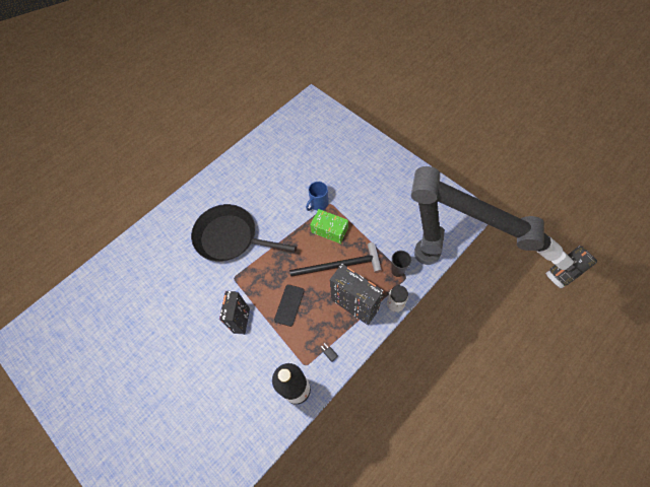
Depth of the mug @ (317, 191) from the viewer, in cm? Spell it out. One hundred sixty-three centimetres.
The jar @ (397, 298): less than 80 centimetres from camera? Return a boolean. False
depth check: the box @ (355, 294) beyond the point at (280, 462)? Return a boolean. False
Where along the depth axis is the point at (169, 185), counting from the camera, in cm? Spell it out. Two hundred seventy-two centimetres.
